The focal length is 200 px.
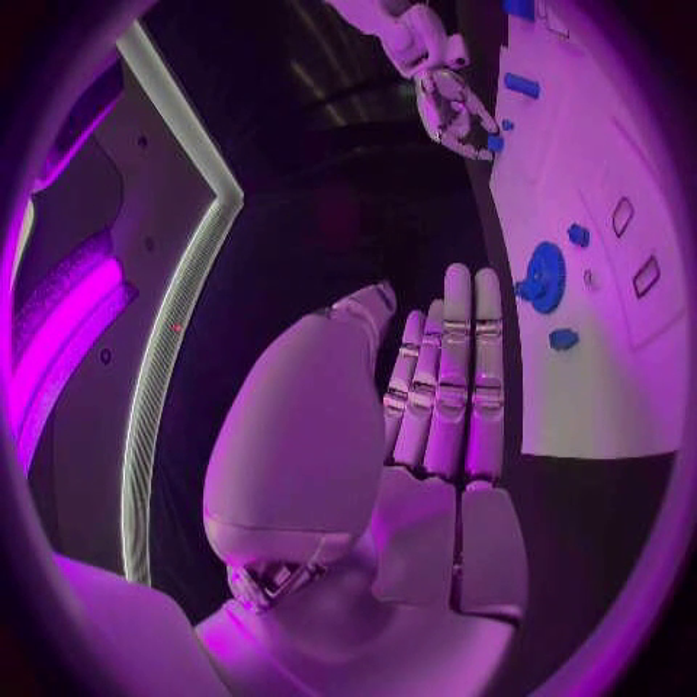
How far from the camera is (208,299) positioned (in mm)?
1020

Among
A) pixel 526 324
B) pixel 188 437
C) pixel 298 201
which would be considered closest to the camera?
pixel 526 324

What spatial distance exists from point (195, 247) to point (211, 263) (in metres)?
0.149

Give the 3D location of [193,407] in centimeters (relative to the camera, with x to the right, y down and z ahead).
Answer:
(-81.9, 24.4, 80.7)

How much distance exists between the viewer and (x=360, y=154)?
39.88 inches

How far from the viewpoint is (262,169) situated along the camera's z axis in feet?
3.909

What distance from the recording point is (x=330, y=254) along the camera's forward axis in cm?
83.6

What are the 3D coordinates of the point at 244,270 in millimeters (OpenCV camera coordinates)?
(-616, -358, 1001)

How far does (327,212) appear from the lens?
935mm

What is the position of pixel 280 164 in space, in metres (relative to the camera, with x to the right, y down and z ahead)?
(-0.525, -1.092, 1.162)

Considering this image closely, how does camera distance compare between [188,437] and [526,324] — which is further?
[188,437]

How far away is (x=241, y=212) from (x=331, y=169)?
78.2cm

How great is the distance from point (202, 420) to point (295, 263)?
30.46 inches

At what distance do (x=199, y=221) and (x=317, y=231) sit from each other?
0.939 metres

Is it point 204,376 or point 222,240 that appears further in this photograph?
point 222,240

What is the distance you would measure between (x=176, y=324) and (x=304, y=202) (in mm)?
971

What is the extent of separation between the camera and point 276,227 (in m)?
1.040

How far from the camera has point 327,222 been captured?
0.908 m

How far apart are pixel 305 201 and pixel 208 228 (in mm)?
762

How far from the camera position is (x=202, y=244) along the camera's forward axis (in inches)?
41.73

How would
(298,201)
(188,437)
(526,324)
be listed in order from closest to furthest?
(526,324) < (188,437) < (298,201)

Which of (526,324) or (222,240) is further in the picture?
(222,240)

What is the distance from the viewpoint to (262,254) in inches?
39.21
